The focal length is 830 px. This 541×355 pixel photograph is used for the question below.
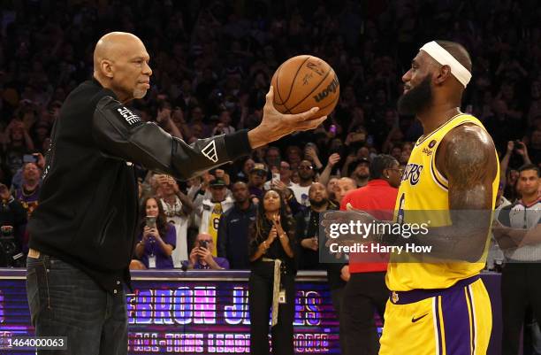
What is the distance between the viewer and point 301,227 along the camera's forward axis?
27.2ft

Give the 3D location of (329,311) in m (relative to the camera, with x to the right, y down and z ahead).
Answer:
(0.57, 1.28, 7.95)

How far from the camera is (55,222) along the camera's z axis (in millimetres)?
3439

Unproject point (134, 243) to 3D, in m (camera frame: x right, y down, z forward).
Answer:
(-0.60, 0.29, 3.64)

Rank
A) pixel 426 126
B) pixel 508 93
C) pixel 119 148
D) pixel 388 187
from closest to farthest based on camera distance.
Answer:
pixel 119 148 → pixel 426 126 → pixel 388 187 → pixel 508 93

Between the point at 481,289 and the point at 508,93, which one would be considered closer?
the point at 481,289

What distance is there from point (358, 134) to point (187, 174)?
821cm

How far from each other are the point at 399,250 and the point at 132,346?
4610 millimetres

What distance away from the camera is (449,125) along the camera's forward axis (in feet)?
12.1

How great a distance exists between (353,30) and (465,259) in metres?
12.2

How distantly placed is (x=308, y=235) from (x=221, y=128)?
3.43 metres

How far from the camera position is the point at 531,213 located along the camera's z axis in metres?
7.68

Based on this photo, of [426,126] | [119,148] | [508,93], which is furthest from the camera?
[508,93]

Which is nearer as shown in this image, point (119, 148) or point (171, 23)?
point (119, 148)

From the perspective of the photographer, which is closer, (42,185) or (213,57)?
(42,185)

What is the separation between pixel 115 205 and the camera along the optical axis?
348cm

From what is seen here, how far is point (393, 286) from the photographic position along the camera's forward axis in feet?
12.4

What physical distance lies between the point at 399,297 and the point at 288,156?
23.5ft

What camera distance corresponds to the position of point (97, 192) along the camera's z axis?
3.43m

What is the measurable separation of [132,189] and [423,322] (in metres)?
1.39

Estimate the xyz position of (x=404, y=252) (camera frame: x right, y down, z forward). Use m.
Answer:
(0.60, 0.34, 3.71)

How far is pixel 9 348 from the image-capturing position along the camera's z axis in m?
7.72

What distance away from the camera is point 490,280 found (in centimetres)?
777
